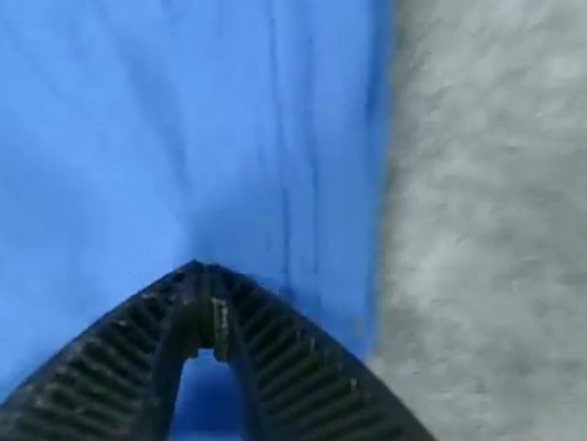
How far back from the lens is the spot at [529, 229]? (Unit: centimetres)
It's 14.1 cm away.
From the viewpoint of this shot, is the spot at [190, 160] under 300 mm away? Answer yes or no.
yes
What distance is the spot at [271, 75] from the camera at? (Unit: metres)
I'd estimate 0.121 m.
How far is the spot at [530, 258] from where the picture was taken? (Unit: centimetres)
About 14.5 cm.
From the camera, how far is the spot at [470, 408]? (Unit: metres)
Depth: 0.162 m.
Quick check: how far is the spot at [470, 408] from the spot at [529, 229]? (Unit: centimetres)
It's about 5.2 cm.
